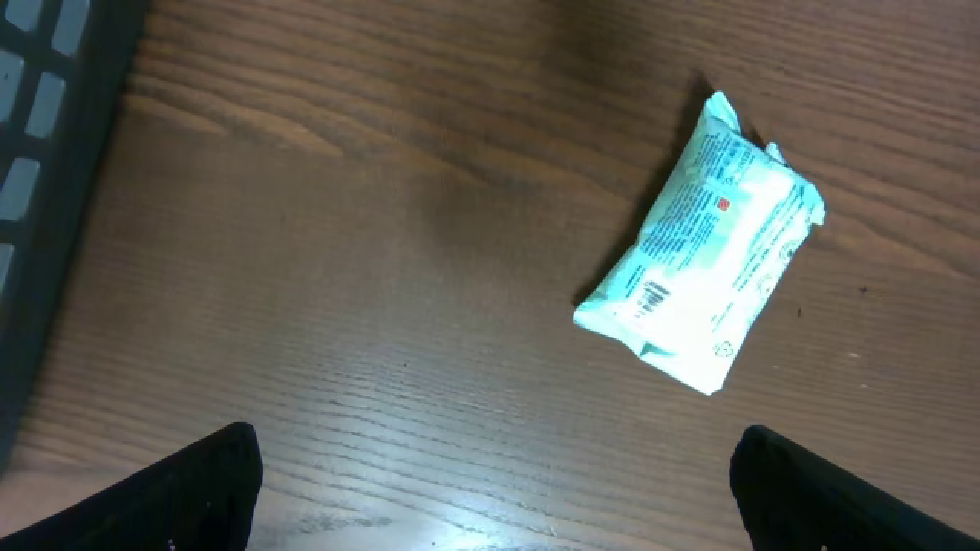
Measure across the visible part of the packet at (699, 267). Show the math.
True size ~ 13.4 cm
Edges: (642, 359), (776, 145)
Size in the image = sqrt((776 - 642)**2 + (359 - 145)**2) = 252 px
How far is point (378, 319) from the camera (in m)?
0.26
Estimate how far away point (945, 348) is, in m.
0.27
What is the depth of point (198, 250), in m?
0.26
